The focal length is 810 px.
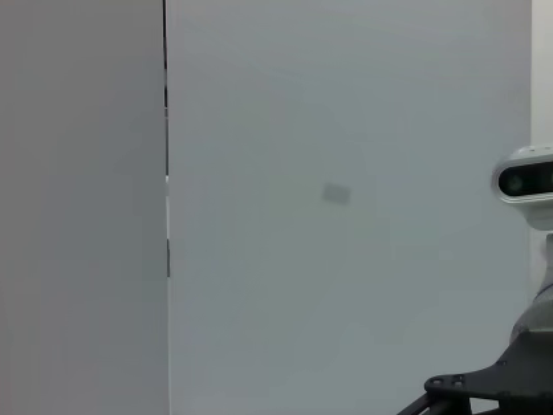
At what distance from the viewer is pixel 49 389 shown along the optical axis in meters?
0.690

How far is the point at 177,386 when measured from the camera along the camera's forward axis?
36.72 inches

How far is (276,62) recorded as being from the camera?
880 mm

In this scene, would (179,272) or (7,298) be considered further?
(179,272)

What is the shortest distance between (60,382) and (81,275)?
99 millimetres

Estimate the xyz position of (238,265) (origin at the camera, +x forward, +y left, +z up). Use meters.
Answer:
(0.905, 0.043, -0.066)

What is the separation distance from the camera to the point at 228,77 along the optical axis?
893 millimetres

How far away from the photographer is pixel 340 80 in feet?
2.845

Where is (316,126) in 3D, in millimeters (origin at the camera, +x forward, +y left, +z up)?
(876, -43, 87)

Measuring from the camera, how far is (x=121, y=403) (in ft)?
2.702

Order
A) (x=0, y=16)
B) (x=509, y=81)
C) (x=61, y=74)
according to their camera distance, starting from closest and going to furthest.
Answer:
1. (x=0, y=16)
2. (x=61, y=74)
3. (x=509, y=81)

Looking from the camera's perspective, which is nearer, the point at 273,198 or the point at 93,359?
the point at 93,359

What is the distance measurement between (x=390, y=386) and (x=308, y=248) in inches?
6.85

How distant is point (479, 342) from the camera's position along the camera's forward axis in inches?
33.27

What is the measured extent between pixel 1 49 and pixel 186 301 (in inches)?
15.53

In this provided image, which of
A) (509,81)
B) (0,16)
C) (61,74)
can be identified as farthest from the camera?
(509,81)

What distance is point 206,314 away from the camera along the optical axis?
3.010 ft

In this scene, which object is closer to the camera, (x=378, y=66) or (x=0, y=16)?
(x=0, y=16)

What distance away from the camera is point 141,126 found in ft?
2.792

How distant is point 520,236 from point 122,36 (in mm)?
448

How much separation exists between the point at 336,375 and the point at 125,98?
1.226 ft

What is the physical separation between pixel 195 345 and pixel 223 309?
5.5cm

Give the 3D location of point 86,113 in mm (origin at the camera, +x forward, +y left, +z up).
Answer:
(741, 173, 86)
